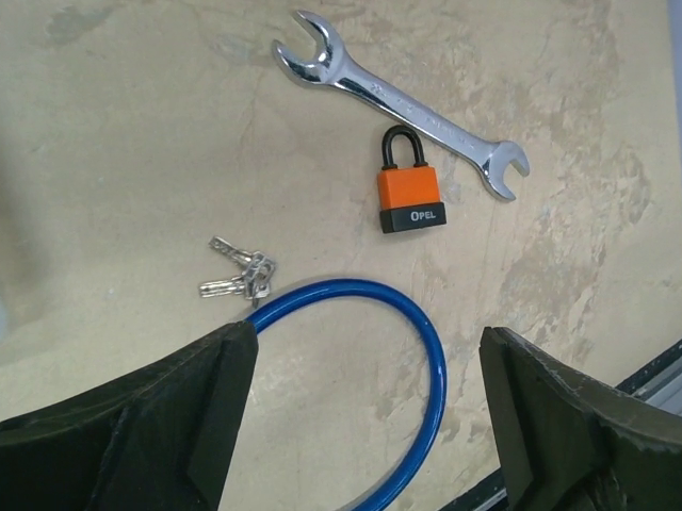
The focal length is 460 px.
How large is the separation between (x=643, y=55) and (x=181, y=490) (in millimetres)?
562

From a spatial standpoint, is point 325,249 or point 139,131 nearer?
point 139,131

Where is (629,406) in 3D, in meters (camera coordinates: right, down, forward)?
(0.052, 0.027, 0.077)

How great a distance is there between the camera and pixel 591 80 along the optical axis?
16.29 inches

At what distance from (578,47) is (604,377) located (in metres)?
0.329

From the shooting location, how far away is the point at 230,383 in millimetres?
129

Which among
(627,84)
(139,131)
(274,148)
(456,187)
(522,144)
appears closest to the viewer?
(139,131)

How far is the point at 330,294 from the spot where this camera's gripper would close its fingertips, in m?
0.151

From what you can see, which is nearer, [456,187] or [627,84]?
[456,187]

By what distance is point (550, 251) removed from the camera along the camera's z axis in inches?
15.71

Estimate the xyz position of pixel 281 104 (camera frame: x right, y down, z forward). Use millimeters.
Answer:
(-35, -92, 286)

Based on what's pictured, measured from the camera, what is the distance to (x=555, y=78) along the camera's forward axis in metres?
0.392

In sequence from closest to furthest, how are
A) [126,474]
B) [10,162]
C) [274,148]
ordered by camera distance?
[126,474] → [10,162] → [274,148]

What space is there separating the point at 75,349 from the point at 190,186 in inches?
4.01

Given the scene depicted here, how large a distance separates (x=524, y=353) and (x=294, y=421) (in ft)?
0.736

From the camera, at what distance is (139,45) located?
25.2cm

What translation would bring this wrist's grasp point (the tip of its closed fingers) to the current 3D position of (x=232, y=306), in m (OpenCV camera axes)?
(-0.072, 0.004, 0.131)

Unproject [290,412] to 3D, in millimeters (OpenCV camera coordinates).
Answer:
(-32, 101, 298)

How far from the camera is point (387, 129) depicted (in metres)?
0.319

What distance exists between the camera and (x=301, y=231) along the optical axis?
0.296 meters

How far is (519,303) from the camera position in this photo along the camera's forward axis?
38.6 centimetres

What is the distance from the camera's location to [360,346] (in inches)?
12.54

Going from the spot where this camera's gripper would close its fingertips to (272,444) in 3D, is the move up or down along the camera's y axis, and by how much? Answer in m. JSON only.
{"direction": "down", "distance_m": 0.094}

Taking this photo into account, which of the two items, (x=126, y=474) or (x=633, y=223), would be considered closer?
(x=126, y=474)

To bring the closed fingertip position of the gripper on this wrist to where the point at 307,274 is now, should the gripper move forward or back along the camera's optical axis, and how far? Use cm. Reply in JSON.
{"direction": "forward", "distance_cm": 15.1}

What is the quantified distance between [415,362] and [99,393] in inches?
10.71

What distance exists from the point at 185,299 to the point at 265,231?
0.060 meters
